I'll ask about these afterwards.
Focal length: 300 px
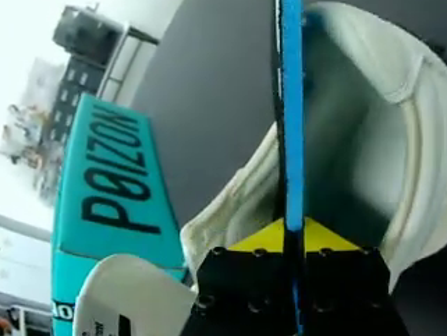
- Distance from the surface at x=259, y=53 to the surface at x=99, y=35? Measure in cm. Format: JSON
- {"answer_cm": 243.0}
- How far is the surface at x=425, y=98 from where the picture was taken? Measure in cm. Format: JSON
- {"answer_cm": 7.5}
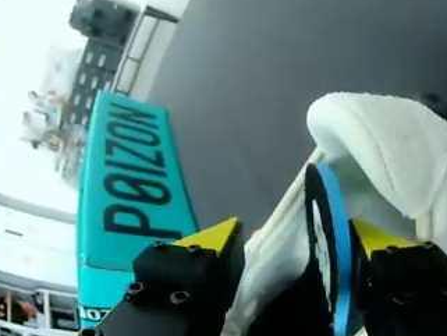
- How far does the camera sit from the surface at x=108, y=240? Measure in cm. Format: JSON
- {"answer_cm": 32.8}
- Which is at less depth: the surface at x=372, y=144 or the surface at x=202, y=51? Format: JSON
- {"answer": "surface at x=372, y=144"}
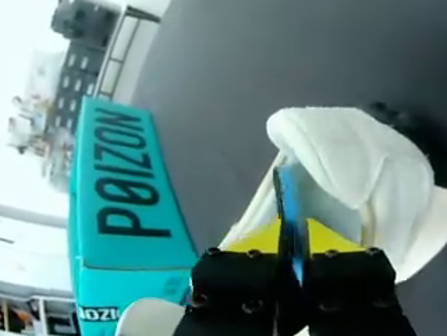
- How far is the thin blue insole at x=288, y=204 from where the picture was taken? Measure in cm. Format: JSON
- {"answer_cm": 12.1}
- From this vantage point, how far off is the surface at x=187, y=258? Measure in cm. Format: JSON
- {"answer_cm": 38.7}
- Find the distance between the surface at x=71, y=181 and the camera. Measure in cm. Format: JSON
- {"answer_cm": 69.8}
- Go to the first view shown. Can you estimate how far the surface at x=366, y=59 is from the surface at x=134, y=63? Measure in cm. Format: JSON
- {"answer_cm": 310.4}
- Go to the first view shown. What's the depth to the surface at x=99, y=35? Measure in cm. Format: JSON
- {"answer_cm": 223.1}
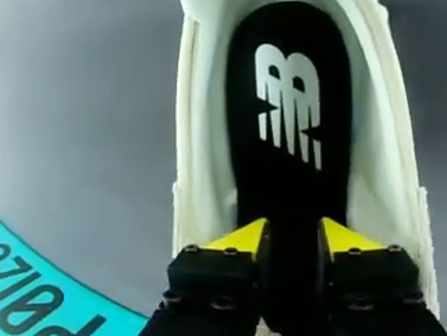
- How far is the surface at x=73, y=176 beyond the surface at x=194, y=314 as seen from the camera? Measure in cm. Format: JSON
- {"answer_cm": 18.9}
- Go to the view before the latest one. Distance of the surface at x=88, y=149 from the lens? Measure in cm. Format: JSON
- {"answer_cm": 45.9}
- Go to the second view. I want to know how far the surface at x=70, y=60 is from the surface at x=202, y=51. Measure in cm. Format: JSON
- {"answer_cm": 245.1}
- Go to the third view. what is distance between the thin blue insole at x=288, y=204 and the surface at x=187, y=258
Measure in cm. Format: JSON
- {"answer_cm": 29.7}
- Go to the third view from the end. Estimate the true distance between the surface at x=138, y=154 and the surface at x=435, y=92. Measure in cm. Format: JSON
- {"answer_cm": 43.2}
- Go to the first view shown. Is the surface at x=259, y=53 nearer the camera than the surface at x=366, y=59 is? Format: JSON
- {"answer": false}
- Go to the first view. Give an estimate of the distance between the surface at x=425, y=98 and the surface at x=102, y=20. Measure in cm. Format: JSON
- {"answer_cm": 267.6}
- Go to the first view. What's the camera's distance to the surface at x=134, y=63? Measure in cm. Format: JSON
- {"answer_cm": 283.8}
